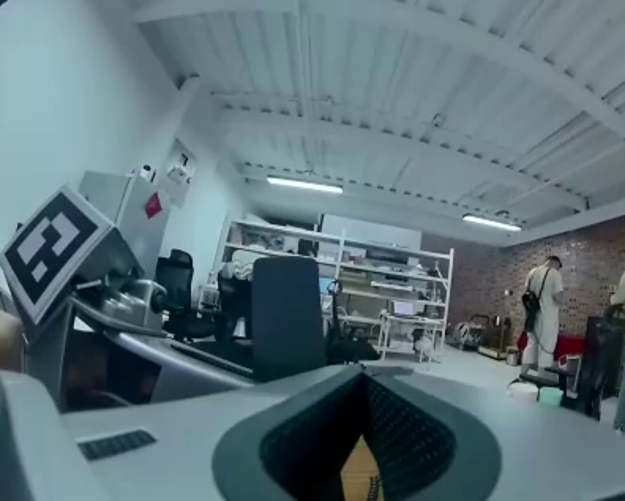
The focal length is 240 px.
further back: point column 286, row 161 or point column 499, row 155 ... Point column 286, row 161
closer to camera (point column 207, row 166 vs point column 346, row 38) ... Point column 346, row 38
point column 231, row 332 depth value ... 183 centimetres
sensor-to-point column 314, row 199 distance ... 424 centimetres
